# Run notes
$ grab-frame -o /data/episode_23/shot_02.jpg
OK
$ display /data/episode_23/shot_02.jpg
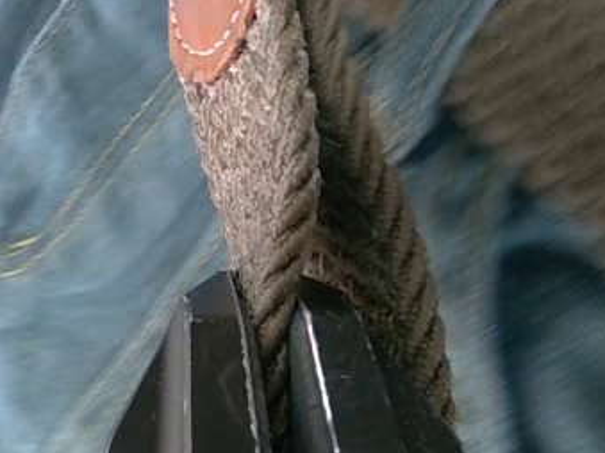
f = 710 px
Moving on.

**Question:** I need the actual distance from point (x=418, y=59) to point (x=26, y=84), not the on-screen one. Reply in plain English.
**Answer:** Somewhere around 11.1 cm.

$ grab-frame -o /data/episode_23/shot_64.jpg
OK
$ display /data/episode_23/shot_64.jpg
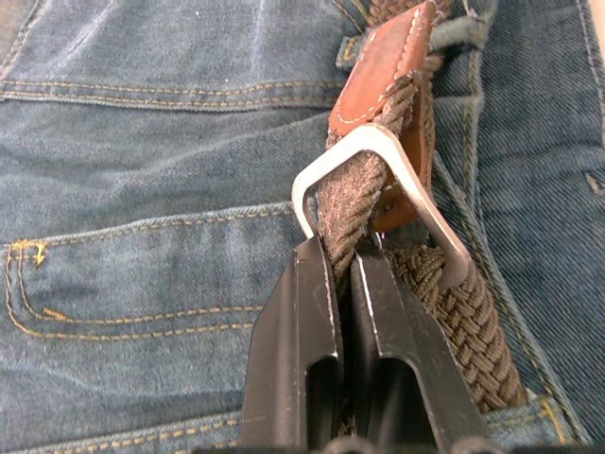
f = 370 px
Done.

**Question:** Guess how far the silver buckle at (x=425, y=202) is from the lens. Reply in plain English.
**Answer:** Looks like 8.1 cm.

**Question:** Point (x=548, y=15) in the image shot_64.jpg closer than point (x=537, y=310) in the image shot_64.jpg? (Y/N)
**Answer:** N

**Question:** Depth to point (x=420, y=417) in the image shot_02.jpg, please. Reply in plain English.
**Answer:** I'd estimate 6.8 cm.

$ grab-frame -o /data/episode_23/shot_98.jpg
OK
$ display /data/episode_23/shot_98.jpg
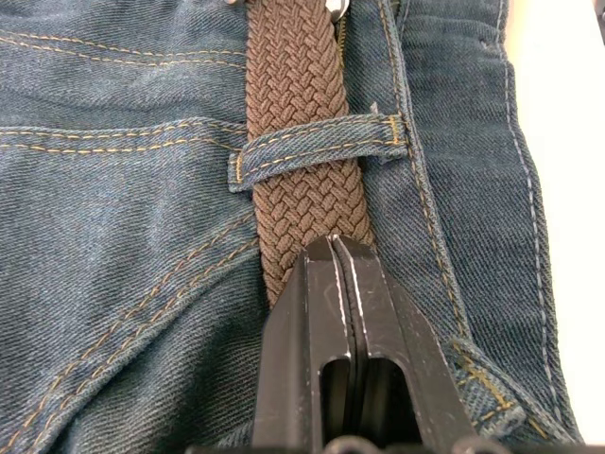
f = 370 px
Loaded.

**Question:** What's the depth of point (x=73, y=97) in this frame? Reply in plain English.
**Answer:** Around 12.0 cm.

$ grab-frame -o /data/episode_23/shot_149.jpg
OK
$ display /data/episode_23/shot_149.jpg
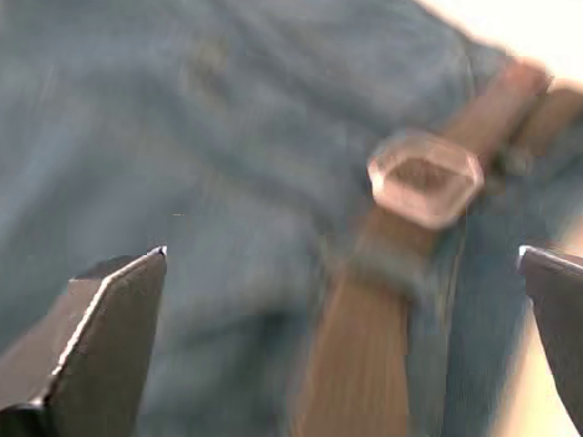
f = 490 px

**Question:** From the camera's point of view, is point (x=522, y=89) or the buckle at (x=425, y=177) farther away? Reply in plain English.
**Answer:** The farther one is point (x=522, y=89).

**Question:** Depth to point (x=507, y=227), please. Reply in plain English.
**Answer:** It's roughly 24.2 cm from the lens.

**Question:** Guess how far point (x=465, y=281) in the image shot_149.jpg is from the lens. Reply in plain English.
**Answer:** Depth: 21.4 cm.

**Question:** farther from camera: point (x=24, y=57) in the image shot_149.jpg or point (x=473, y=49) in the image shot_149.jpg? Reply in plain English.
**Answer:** The more distant is point (x=473, y=49) in the image shot_149.jpg.

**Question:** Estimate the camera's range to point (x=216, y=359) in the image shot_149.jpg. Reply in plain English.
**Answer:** Maybe 16.1 cm.

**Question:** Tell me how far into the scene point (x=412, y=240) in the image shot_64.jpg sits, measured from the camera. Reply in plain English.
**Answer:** 9.3 cm.

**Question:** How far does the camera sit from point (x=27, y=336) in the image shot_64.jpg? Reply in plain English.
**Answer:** It's 13.2 cm away.

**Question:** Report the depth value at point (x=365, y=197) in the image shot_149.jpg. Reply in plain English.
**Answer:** Roughly 23.0 cm from the viewpoint.

